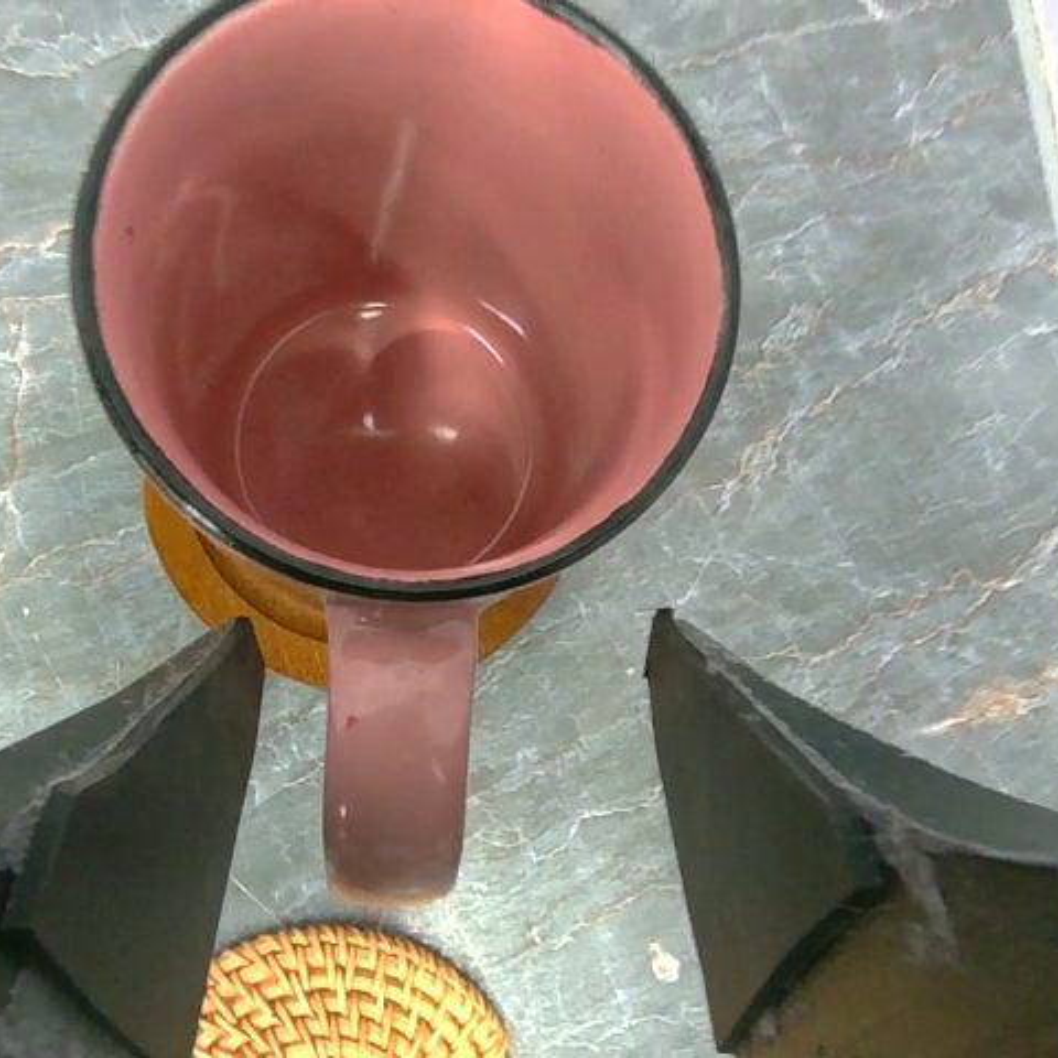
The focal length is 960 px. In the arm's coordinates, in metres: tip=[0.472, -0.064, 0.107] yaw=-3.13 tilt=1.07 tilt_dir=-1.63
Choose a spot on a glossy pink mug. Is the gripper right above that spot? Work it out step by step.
Glossy pink mug: pixel (400, 331)
Where the gripper would land: (452, 639)
Offset right in the picture ≈ -0.005 m
Offset up in the picture ≈ 0.079 m
Picture right, in the arm's axes = (cos(yaw), sin(yaw)) = (cos(-3.13), sin(-3.13)) = (-1.000, -0.012)
Picture up, in the arm's axes = (-sin(yaw), cos(yaw)) = (0.012, -1.000)
Move = offset right × picture right + offset up × picture up = -0.005 × (-1.000, -0.012) + 0.079 × (0.012, -1.000) = (0.006, -0.079) m
Goal = tip + move = (0.472, -0.064) + (0.006, -0.079) = (0.478, -0.143) m
Length of the move = √(0.006² + (-0.079)²) = 0.079 m
Lined up (within 0.02 m)? 0.079 ≥ 0.02, so no
